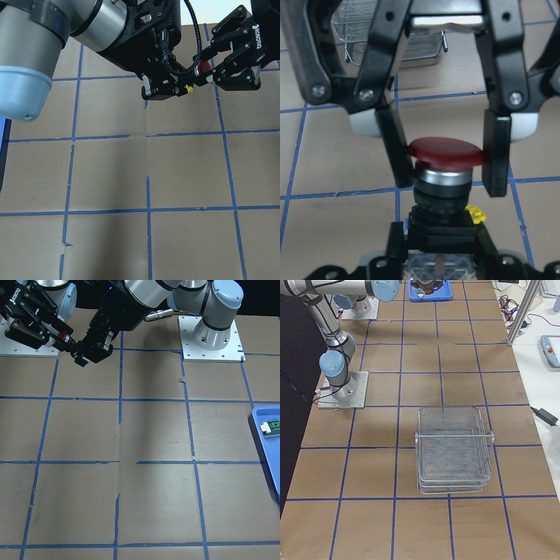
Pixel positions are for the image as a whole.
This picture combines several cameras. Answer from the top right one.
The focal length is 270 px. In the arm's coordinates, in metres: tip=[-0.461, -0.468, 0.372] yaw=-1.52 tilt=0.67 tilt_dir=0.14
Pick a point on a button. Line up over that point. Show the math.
Button: at (445, 153)
Going straight down, the gripper lands at: (436, 238)
Gap right in the picture ≈ 0.007 m
Gap up in the picture ≈ 0.028 m
Picture right, in the arm's axes = (cos(yaw), sin(yaw)) = (cos(-1.52), sin(-1.52)) = (0.051, -0.999)
Picture up, in the arm's axes = (-sin(yaw), cos(yaw)) = (0.999, 0.051)
Move = gap right × picture right + gap up × picture up = 0.007 × (0.051, -0.999) + 0.028 × (0.999, 0.051) = (0.028, -0.006) m
Target = tip + move = (-0.461, -0.468) + (0.028, -0.006) = (-0.433, -0.474) m
Length of the move = √(0.028² + (-0.006)²) = 0.029 m
Lined up before moving (within 0.02 m)? 0.029 ≥ 0.02, so no
